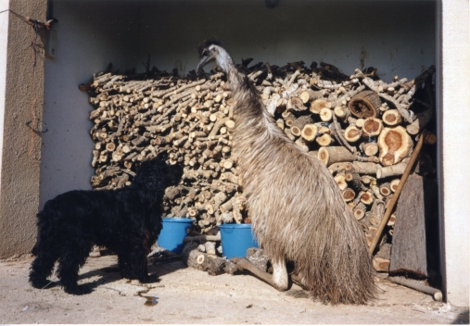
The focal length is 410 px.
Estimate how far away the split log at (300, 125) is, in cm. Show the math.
Edge pixels: (311, 114), (292, 134)
True size ~ 33.7 cm
Size in pixels = sqrt((311 - 292)**2 + (134 - 114)**2) = 28 px
Distance from the camera = focal length * true size / size in pixels = 410 * 33.7 / 28 = 493.5 cm
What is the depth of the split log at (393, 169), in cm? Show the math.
Edge pixels: (376, 174), (406, 167)
True size ~ 34.5 cm
Size in pixels = sqrt((406 - 376)**2 + (174 - 167)**2) = 31 px
Distance from the camera = focal length * true size / size in pixels = 410 * 34.5 / 31 = 456.3 cm
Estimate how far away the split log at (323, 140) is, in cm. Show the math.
Edge pixels: (315, 140), (334, 140)
True size ~ 21.9 cm
Size in pixels = 334 - 315 = 19 px
Distance from the camera = focal length * true size / size in pixels = 410 * 21.9 / 19 = 472.6 cm
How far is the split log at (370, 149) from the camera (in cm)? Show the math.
Edge pixels: (359, 147), (378, 147)
True size ~ 21.8 cm
Size in pixels = 378 - 359 = 19 px
Distance from the camera = focal length * true size / size in pixels = 410 * 21.8 / 19 = 470.4 cm
